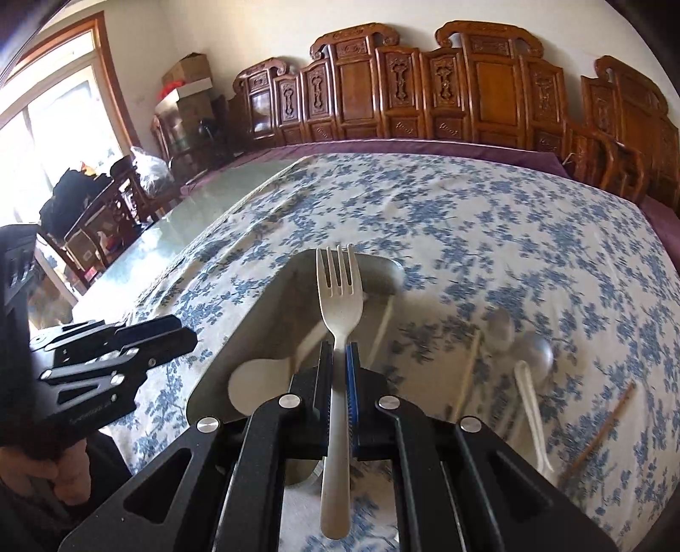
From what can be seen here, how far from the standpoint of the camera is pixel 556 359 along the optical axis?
17.5 centimetres

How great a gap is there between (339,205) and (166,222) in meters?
0.568

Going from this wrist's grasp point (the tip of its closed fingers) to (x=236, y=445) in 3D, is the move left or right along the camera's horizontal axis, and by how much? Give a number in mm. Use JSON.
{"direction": "left", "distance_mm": 33}

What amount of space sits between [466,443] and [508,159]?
1070mm

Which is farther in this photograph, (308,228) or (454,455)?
(308,228)

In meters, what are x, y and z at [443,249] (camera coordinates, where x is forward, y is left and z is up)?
(0.314, -0.134, 0.048)

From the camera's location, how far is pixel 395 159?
57.8cm

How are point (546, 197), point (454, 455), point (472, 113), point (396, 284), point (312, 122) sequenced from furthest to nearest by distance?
point (312, 122) → point (472, 113) → point (546, 197) → point (396, 284) → point (454, 455)

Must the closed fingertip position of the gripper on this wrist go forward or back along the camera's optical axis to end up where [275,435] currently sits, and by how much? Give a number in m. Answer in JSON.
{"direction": "back", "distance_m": 0.066}

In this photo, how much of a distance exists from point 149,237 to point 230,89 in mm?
1565

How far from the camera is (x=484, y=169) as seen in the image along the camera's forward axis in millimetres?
471

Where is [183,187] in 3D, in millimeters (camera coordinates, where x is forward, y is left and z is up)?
(1387, 1001, 641)

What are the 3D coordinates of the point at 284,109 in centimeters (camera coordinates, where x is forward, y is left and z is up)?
(134.7, 33.9, 111.2)

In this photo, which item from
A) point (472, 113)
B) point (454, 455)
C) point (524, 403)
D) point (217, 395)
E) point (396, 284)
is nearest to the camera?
point (454, 455)

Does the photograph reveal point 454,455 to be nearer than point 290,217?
Yes

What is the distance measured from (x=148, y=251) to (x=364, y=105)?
1.198m

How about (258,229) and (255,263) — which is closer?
(255,263)

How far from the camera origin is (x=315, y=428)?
72 millimetres

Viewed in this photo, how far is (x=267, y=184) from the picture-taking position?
60.8 centimetres

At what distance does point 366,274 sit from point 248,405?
0.165m

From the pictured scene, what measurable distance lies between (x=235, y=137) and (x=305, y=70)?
2.639ft

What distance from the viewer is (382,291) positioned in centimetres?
26.4

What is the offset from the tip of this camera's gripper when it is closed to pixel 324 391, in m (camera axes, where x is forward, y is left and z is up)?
(-0.043, 0.006, 0.000)

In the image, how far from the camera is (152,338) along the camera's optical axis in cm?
12.9

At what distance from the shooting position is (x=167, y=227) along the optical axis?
2.053 ft

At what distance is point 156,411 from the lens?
0.221 m

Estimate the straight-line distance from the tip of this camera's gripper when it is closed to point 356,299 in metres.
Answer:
0.035
